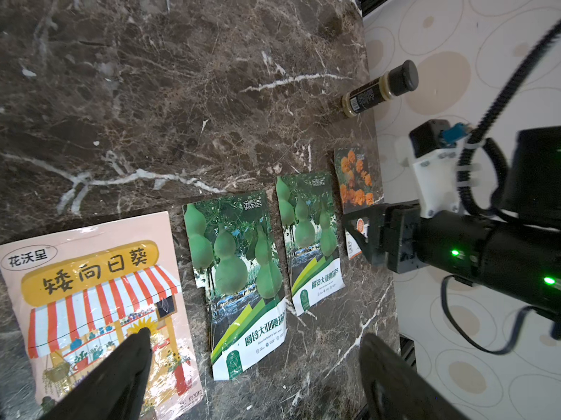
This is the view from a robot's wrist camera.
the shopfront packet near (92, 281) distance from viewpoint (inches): 7
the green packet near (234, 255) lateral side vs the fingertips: left
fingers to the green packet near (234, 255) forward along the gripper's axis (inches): 6
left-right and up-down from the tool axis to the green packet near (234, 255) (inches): left: 1 / down: 3
